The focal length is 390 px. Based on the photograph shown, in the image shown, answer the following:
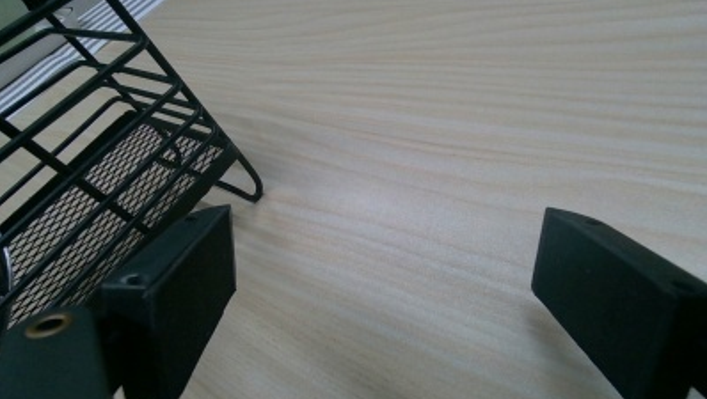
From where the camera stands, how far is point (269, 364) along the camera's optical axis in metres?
0.12

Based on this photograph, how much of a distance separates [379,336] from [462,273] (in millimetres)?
32

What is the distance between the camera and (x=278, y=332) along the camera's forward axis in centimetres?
12.7

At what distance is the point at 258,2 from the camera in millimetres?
311

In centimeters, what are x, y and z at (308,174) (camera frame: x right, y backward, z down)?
(-2.0, -16.8, -1.1)

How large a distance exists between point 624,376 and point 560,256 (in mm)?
24

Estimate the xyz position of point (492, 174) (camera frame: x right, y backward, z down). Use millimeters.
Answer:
(50, -139, -9)

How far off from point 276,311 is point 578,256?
94mm

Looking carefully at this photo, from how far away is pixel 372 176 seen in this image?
156 mm

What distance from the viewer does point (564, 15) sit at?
7.13 inches

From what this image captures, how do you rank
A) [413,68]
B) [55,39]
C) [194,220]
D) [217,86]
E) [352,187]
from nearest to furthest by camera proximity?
[194,220] → [352,187] → [413,68] → [217,86] → [55,39]

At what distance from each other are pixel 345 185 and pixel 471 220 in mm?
53

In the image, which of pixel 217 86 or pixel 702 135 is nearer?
pixel 702 135

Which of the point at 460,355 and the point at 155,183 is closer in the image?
the point at 460,355

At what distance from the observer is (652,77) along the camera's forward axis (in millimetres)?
143

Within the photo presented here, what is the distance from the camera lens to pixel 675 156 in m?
0.12

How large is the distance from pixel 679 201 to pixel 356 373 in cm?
10.7

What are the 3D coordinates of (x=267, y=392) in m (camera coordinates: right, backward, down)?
(-0.026, -0.116, 0.059)

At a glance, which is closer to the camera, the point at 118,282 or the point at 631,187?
the point at 118,282

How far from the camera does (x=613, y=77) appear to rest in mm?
149

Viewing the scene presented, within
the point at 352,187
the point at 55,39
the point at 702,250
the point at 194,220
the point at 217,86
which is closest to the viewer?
the point at 194,220

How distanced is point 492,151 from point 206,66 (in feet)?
0.69

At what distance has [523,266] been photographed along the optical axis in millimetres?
116
